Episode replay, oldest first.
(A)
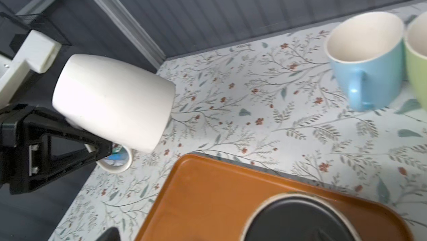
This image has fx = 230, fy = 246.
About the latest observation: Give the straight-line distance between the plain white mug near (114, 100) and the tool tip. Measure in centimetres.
16.1 cm

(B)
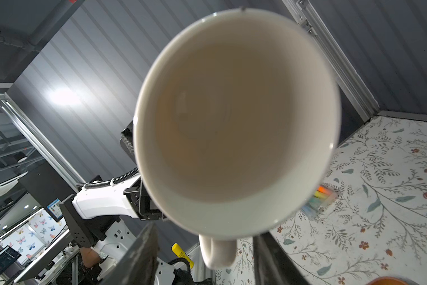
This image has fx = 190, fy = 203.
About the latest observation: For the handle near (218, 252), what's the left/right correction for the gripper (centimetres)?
0.7 cm to the right

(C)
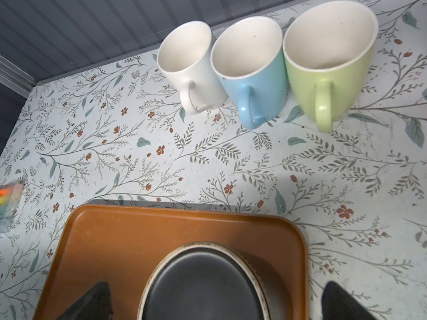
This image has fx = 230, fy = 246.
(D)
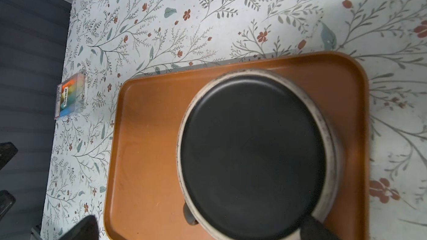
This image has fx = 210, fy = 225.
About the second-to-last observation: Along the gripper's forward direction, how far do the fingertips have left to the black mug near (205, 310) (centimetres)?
3.9 cm

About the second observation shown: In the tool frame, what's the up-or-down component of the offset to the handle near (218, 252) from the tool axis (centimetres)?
0.3 cm down

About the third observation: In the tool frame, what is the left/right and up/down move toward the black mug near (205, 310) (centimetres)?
0.6 cm to the left and 7.2 cm down

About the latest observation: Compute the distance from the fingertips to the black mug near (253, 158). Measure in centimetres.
4.8 cm

